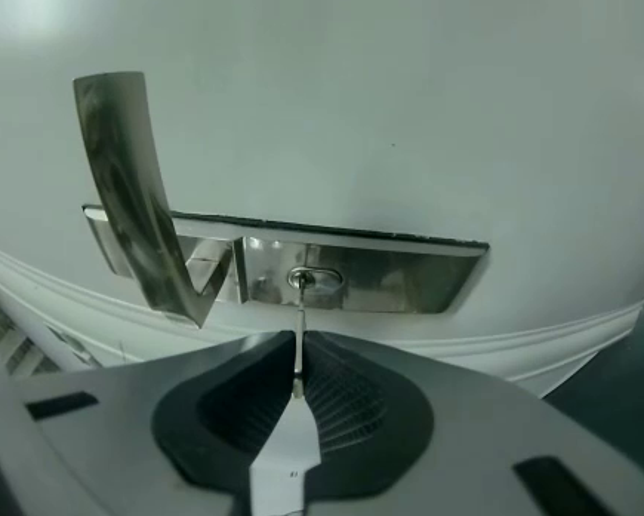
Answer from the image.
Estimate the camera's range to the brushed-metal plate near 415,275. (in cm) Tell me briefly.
Depth: 15.8 centimetres.
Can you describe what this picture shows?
A gripper with dark, ridged finger pads holds a key in the lock of a pale door that has a shiny metal lever handle.
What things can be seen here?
A pale door, a metal lever handle, a metal plate with a keyhole, a key and a gripper are in view.
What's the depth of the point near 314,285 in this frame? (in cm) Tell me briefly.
16.1 centimetres, roughly.
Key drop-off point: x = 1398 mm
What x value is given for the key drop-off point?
The x value given for the key drop-off point is 1398 mm.
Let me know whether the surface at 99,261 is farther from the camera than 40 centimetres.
no
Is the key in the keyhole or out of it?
The key is in the keyhole.
